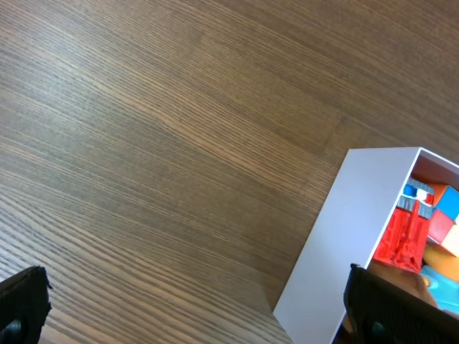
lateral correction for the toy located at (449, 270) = right
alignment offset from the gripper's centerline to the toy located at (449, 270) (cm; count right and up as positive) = 25, -15
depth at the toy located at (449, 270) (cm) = 30
